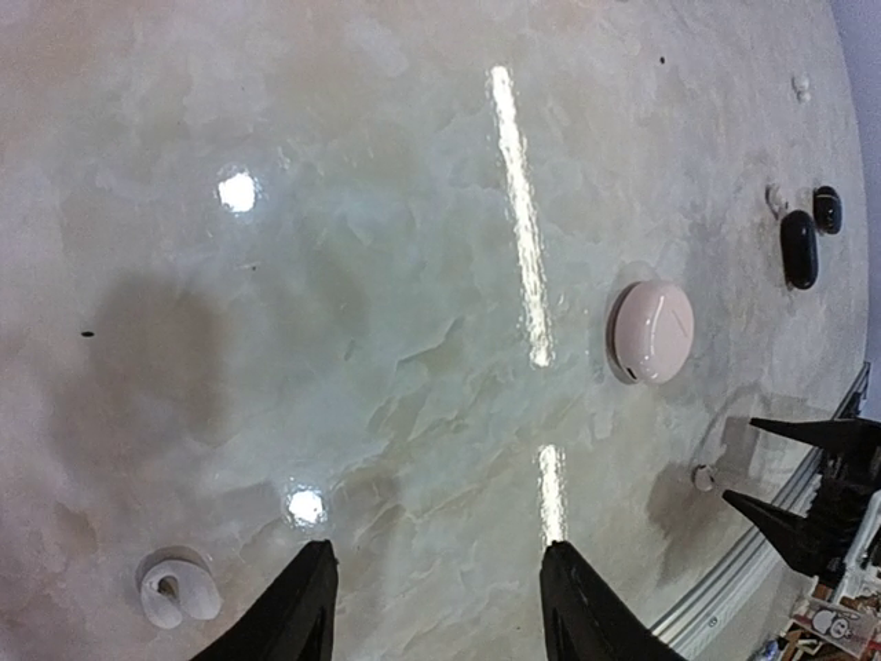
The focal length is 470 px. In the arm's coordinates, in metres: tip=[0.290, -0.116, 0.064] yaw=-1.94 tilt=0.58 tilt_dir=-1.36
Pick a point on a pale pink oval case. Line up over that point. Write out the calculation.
Pale pink oval case: pixel (653, 317)
Going straight down, the gripper lands at: (343, 460)
Offset right in the image: about 0.133 m
Offset up in the image: about 0.043 m
Image right, in the arm's axes = (cos(yaw), sin(yaw)) = (cos(-1.94), sin(-1.94)) = (-0.361, -0.933)
Image up, in the arm's axes = (-sin(yaw), cos(yaw)) = (0.933, -0.361)
Move = offset right * image right + offset up * image up = 0.133 * (-0.361, -0.933) + 0.043 * (0.933, -0.361) = (-0.008, -0.140) m
Goal = tip + move = (0.290, -0.116) + (-0.008, -0.140) = (0.282, -0.256) m
Distance to move = sqrt((-0.008)^2 + (-0.140)^2) = 0.140 m
Lined up before the move (within 0.02 m)? 0.140 >= 0.02, so no
